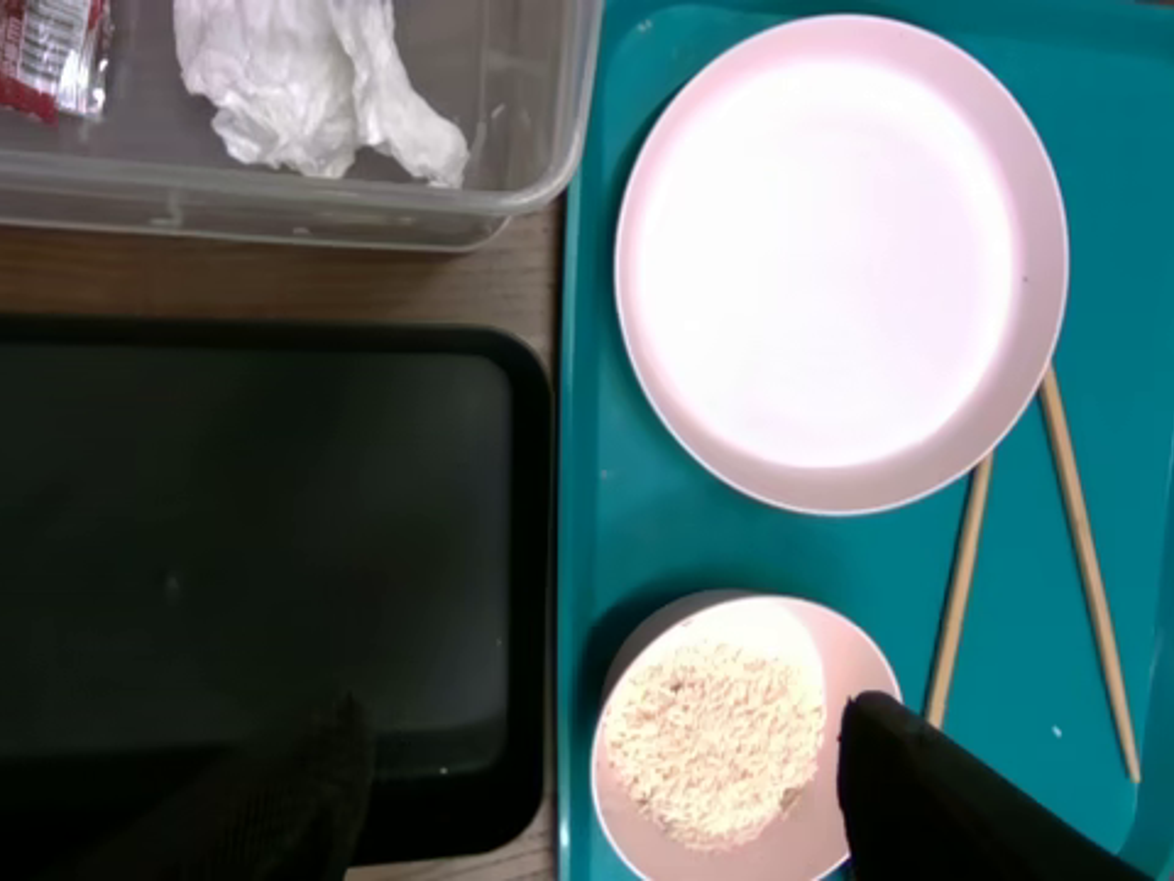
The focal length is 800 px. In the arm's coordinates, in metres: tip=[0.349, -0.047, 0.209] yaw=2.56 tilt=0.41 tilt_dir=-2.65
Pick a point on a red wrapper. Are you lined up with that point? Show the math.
Red wrapper: pixel (23, 47)
Spot straight below the gripper: (492, 476)
Offset right in the image: about -0.144 m
Offset up in the image: about 0.137 m
Image right, in the arm's axes = (cos(yaw), sin(yaw)) = (cos(2.56), sin(2.56)) = (-0.836, 0.549)
Image up, in the arm's axes = (-sin(yaw), cos(yaw)) = (-0.549, -0.836)
Move = offset right * image right + offset up * image up = -0.144 * (-0.836, 0.549) + 0.137 * (-0.549, -0.836) = (0.045, -0.194) m
Target = tip + move = (0.349, -0.047) + (0.045, -0.194) = (0.394, -0.241) m
Length of the move = sqrt(0.045^2 + (-0.194)^2) = 0.199 m
Lined up (within 0.02 m)? 0.199 >= 0.02, so no
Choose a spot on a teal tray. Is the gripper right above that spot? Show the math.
Teal tray: pixel (1136, 84)
Spot straight below the gripper: (492, 476)
Offset right in the image: about 0.276 m
Offset up in the image: about 0.167 m
Image right, in the arm's axes = (cos(yaw), sin(yaw)) = (cos(2.56), sin(2.56)) = (-0.836, 0.549)
Image up, in the arm's axes = (-sin(yaw), cos(yaw)) = (-0.549, -0.836)
Move = offset right * image right + offset up * image up = 0.276 * (-0.836, 0.549) + 0.167 * (-0.549, -0.836) = (-0.322, 0.012) m
Target = tip + move = (0.349, -0.047) + (-0.322, 0.012) = (0.027, -0.035) m
Length of the move = sqrt((-0.322)^2 + 0.012^2) = 0.322 m
Lined up (within 0.02 m)? 0.322 >= 0.02, so no
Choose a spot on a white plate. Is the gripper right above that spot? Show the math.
White plate: pixel (842, 228)
Spot straight below the gripper: (492, 476)
Offset right in the image: about 0.139 m
Offset up in the image: about 0.098 m
Image right, in the arm's axes = (cos(yaw), sin(yaw)) = (cos(2.56), sin(2.56)) = (-0.836, 0.549)
Image up, in the arm's axes = (-sin(yaw), cos(yaw)) = (-0.549, -0.836)
Move = offset right * image right + offset up * image up = 0.139 * (-0.836, 0.549) + 0.098 * (-0.549, -0.836) = (-0.170, -0.006) m
Target = tip + move = (0.349, -0.047) + (-0.170, -0.006) = (0.179, -0.053) m
Length of the move = sqrt((-0.170)^2 + (-0.006)^2) = 0.170 m
Lined up (within 0.02 m)? 0.170 >= 0.02, so no
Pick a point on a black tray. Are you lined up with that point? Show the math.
Black tray: pixel (179, 524)
Spot straight below the gripper: (492, 476)
Offset right in the image: about -0.112 m
Offset up in the image: about -0.016 m
Image right, in the arm's axes = (cos(yaw), sin(yaw)) = (cos(2.56), sin(2.56)) = (-0.836, 0.549)
Image up, in the arm's axes = (-sin(yaw), cos(yaw)) = (-0.549, -0.836)
Move = offset right * image right + offset up * image up = -0.112 * (-0.836, 0.549) + (-0.016) * (-0.549, -0.836) = (0.102, -0.048) m
Target = tip + move = (0.349, -0.047) + (0.102, -0.048) = (0.451, -0.095) m
Length of the move = sqrt(0.102^2 + (-0.048)^2) = 0.113 m
Lined up (within 0.02 m)? 0.113 >= 0.02, so no
